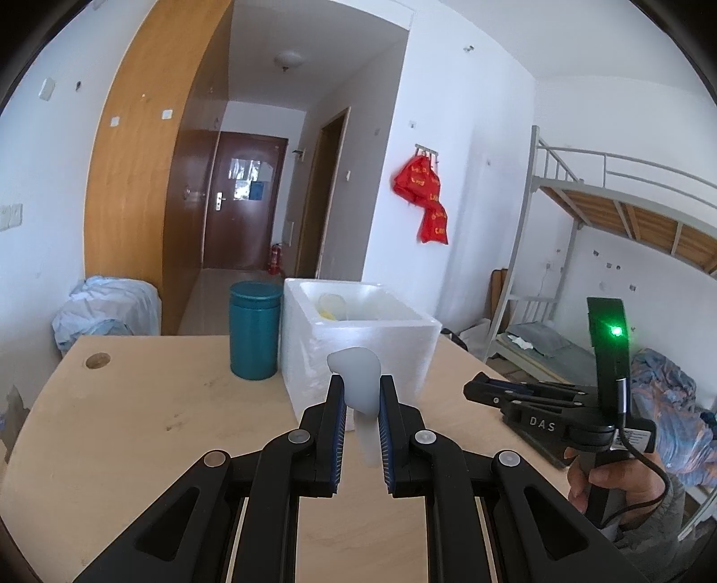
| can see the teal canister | true |
